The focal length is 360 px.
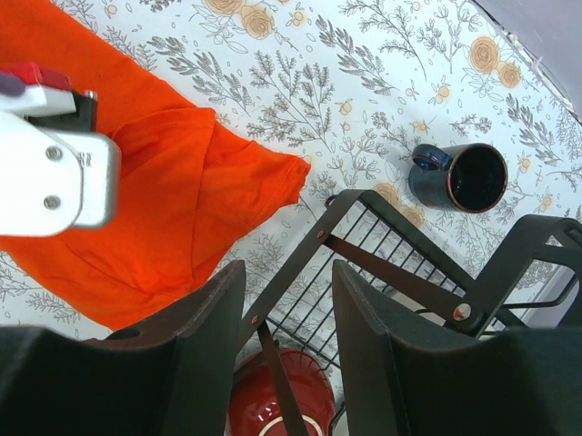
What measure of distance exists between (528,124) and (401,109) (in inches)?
6.59

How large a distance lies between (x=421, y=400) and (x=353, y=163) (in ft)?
1.11

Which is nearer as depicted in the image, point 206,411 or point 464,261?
point 206,411

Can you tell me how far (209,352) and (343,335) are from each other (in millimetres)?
49

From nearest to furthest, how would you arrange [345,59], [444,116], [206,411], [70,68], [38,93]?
1. [206,411]
2. [38,93]
3. [70,68]
4. [345,59]
5. [444,116]

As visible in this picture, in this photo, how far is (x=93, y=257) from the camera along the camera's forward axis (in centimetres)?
32.1

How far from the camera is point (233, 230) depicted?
1.138 feet

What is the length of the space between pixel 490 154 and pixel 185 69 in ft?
0.96

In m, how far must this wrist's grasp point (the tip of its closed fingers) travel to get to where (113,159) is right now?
0.09

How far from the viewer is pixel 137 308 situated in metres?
0.32

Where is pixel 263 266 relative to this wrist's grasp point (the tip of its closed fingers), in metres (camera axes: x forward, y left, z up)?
(0.222, 0.028, -0.027)

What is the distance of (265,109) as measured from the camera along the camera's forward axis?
35.4cm

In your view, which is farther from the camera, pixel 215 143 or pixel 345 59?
pixel 345 59

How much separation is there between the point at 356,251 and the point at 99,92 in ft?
0.87

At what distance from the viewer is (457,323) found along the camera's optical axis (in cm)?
15.4

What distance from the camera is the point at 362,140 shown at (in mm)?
379

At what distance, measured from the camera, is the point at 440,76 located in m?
0.39

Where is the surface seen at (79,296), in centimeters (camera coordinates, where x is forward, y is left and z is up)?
(31.3, 18.8, -6.6)

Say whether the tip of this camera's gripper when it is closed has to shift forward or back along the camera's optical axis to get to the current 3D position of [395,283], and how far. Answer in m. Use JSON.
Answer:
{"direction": "forward", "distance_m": 0.043}

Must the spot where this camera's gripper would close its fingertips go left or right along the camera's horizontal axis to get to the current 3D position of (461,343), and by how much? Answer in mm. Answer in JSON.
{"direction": "right", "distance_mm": 34}

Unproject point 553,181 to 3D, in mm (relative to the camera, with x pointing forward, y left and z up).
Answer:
(436, -323, 50)

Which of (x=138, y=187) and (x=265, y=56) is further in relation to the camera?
(x=265, y=56)

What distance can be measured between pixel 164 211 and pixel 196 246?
4.5 centimetres

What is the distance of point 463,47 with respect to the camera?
392mm

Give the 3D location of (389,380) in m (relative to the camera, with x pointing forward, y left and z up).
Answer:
(0.063, -0.017, -0.028)

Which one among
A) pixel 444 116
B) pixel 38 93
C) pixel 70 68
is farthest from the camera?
pixel 444 116

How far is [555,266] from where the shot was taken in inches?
17.74
